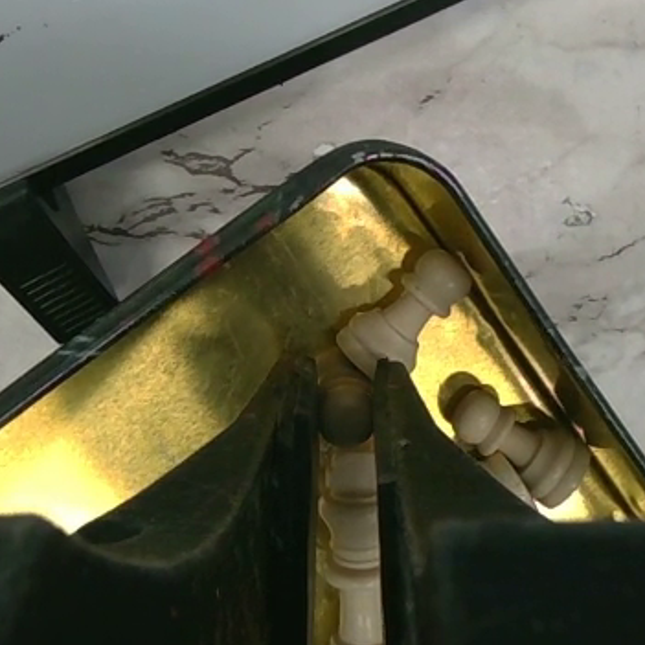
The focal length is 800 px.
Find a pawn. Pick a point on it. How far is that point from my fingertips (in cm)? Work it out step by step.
Where the fingertips would meet: at (347, 378), depth ≈ 14.9 cm
Pawn: at (541, 447), depth ≈ 16.3 cm
Forward = object depth - fingertip depth = 16.3 - 14.9 = 1.4 cm
Right of the fingertips ≈ 3.9 cm
Down from the fingertips ≈ 1.6 cm
Distance = sqrt(forward^2 + right^2 + down^2) = sqrt(1.4^2 + 3.9^2 + 1.6^2) = 4.4 cm
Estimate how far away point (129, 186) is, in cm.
16.1
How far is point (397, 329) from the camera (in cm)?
16.4
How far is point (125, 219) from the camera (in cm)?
16.2
